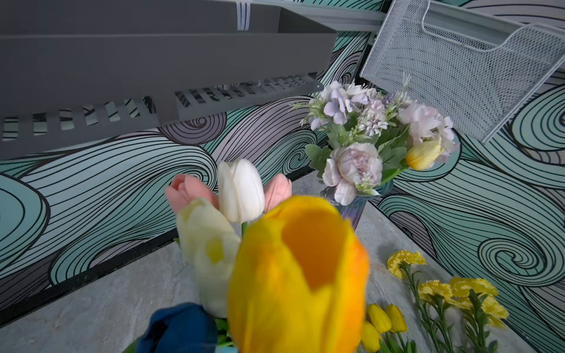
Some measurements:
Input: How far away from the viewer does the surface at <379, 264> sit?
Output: 470 mm
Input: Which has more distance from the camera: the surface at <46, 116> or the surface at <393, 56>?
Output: the surface at <393, 56>
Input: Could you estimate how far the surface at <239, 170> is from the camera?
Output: 131 mm
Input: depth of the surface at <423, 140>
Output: 283 mm
